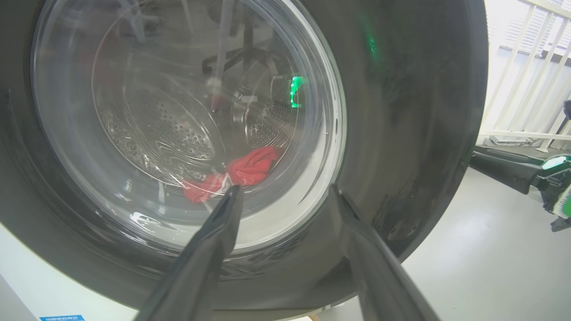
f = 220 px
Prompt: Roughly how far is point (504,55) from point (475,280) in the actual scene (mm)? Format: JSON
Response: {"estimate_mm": 1213}

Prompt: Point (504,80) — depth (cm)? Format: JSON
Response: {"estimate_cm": 117.0}

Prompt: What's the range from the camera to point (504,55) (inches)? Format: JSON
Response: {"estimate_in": 43.5}

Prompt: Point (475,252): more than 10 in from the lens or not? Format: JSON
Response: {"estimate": true}

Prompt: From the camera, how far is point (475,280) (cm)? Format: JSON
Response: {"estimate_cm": 59.9}

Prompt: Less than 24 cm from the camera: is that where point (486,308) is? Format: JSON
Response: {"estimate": false}

